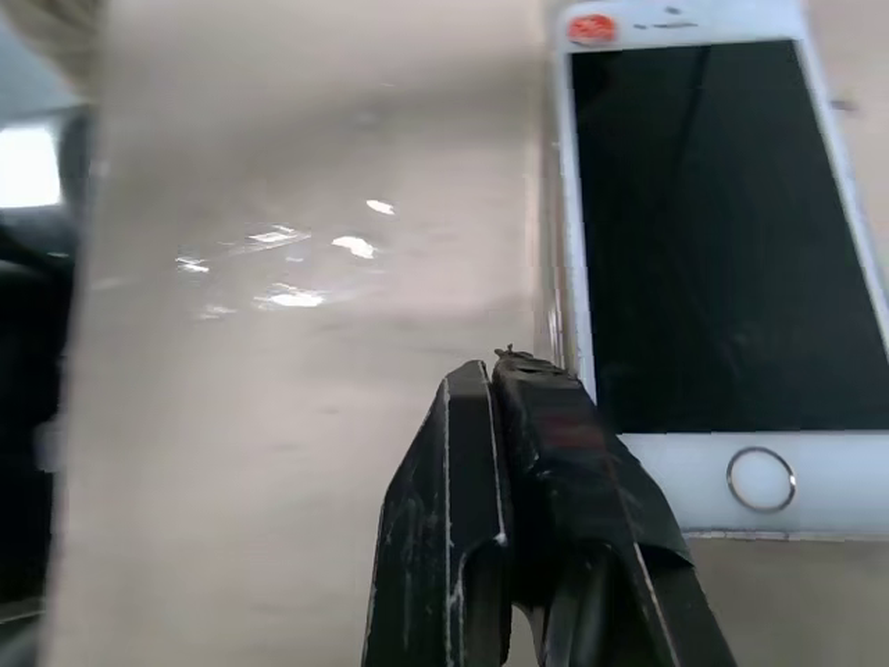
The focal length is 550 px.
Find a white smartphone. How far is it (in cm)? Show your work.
Location: (727, 320)
Edge pixels: (566, 275), (876, 261)
Size in pixels = sqrt((876 - 566)**2 + (275 - 261)**2) = 310 px
Real size ~ 5.6 cm
Depth = focal length * real size / size in pixels = 550 * 5.6 / 310 = 9.9 cm
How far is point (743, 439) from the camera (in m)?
0.089
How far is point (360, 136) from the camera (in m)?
0.129
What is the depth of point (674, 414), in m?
0.089
